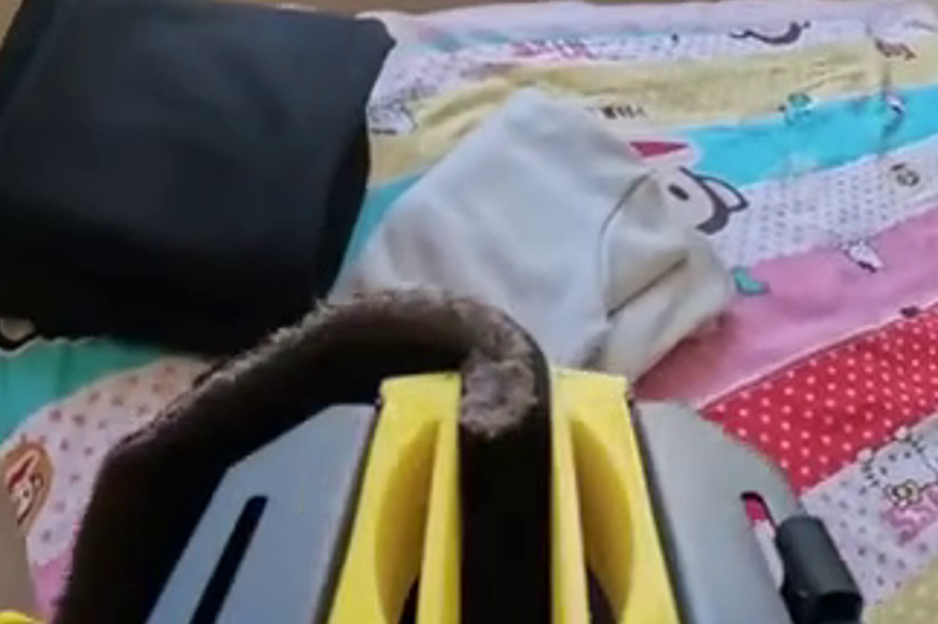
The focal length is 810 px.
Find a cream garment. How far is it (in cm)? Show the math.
Pixel: (544, 216)
Endpoints: (438, 166), (643, 371)
Size in the image = sqrt((643 - 438)**2 + (371 - 166)**2) = 290 px
Real size ~ 24.6 cm
Distance from the camera = focal length * real size / size in the image = 810 * 24.6 / 290 = 68.7 cm
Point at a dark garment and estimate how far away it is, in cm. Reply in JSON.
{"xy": [137, 158], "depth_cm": 53.5}
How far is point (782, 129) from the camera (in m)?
0.975
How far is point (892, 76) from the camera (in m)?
1.164
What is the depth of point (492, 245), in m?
0.631
